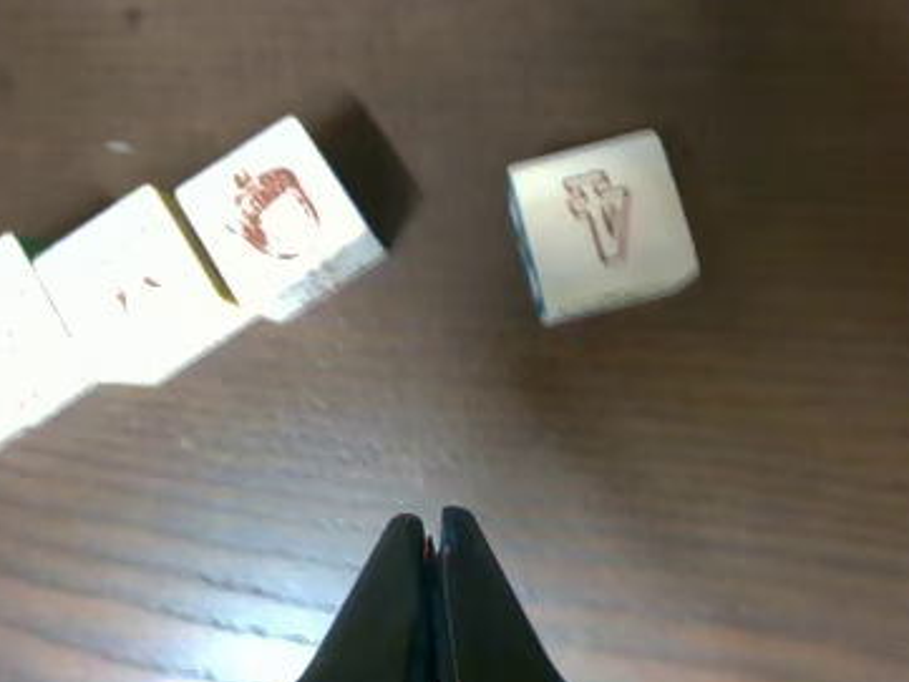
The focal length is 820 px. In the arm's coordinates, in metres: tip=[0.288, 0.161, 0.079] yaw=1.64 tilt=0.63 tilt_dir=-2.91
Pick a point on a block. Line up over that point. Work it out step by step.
Block: at (600, 215)
Spot straight below the gripper: (461, 518)
Error right in the picture ≈ 0.029 m
Error up in the picture ≈ 0.059 m
Picture right, in the arm's axes = (cos(yaw), sin(yaw)) = (cos(1.64), sin(1.64)) = (-0.069, 0.998)
Picture up, in the arm's axes = (-sin(yaw), cos(yaw)) = (-0.998, -0.069)
Move = error right × picture right + error up × picture up = 0.029 × (-0.069, 0.998) + 0.059 × (-0.998, -0.069) = (-0.061, 0.025) m
New position = tip + move = (0.288, 0.161) + (-0.061, 0.025) = (0.227, 0.186) m
Length of the move = √((-0.061)² + 0.025²) = 0.066 m
Lined up before the move (within 0.02 m)? 0.066 ≥ 0.02, so no
